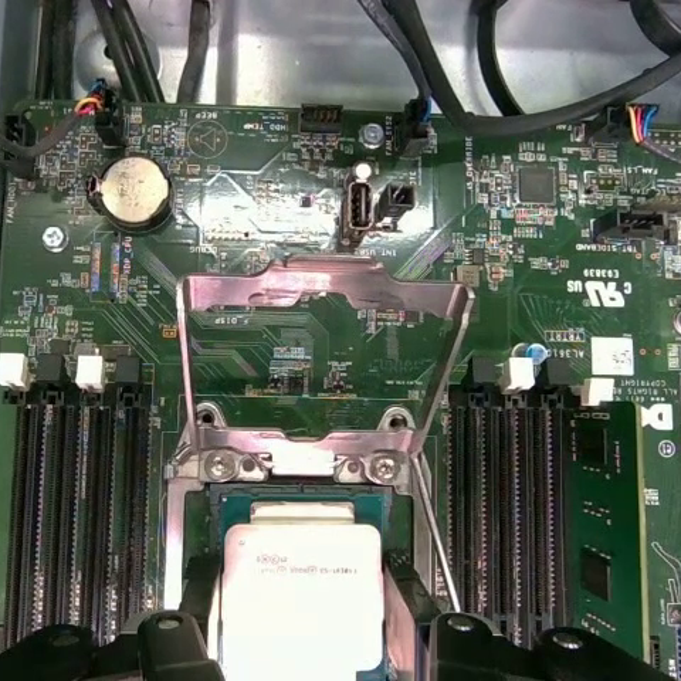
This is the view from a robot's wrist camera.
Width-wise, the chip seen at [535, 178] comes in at 11 millimeters.
